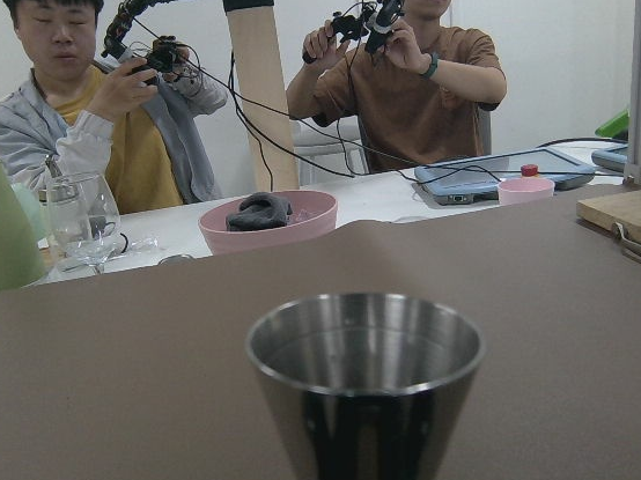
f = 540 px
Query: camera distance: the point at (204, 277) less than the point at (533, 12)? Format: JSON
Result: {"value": true}
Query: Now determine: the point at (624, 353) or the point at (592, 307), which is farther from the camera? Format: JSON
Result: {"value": "point at (592, 307)"}
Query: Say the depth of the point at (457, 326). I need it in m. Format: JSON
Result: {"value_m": 0.224}
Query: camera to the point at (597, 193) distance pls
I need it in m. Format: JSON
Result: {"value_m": 0.595}
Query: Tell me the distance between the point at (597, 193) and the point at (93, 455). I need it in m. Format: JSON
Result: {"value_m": 0.551}
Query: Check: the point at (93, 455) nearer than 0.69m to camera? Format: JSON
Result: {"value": true}
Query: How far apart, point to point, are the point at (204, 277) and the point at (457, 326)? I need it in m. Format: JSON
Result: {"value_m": 0.349}
